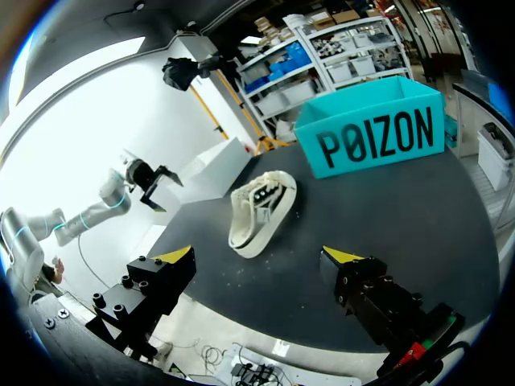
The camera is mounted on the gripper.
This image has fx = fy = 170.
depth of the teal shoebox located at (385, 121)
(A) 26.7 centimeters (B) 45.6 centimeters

(A)

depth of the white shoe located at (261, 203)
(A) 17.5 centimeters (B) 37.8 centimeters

(B)

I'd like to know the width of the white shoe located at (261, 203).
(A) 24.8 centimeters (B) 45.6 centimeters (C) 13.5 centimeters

(C)

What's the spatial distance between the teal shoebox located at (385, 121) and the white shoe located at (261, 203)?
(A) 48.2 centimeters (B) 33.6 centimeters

(B)

